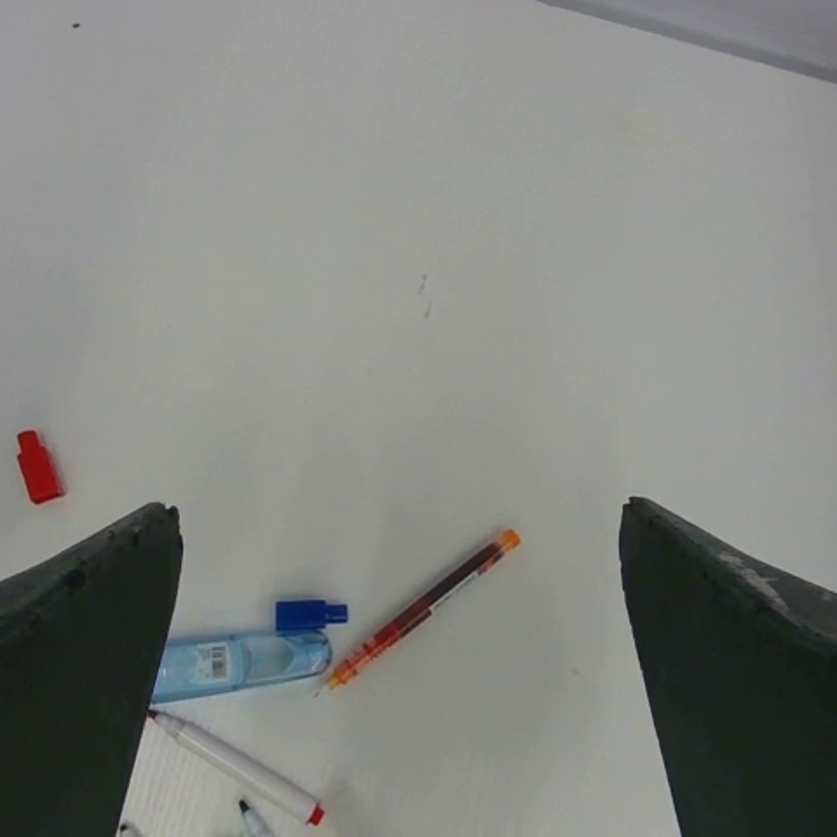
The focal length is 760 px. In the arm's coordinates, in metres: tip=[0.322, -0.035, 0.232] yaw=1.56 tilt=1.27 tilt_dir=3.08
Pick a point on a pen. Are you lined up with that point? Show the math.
Pen: pixel (506, 541)
Going straight down, the gripper lands at: (327, 634)
Error right in the picture ≈ 0.088 m
Error up in the picture ≈ 0.045 m
Picture right, in the arm's axes = (cos(yaw), sin(yaw)) = (cos(1.56), sin(1.56)) = (0.011, 1.000)
Picture up, in the arm's axes = (-sin(yaw), cos(yaw)) = (-1.000, 0.011)
Move = error right × picture right + error up × picture up = 0.088 × (0.011, 1.000) + 0.045 × (-1.000, 0.011) = (-0.044, 0.088) m
Goal = tip + move = (0.322, -0.035) + (-0.044, 0.088) = (0.278, 0.053) m
Length of the move = √((-0.044)² + 0.088²) = 0.098 m
Lined up (within 0.02 m)? 0.098 ≥ 0.02, so no
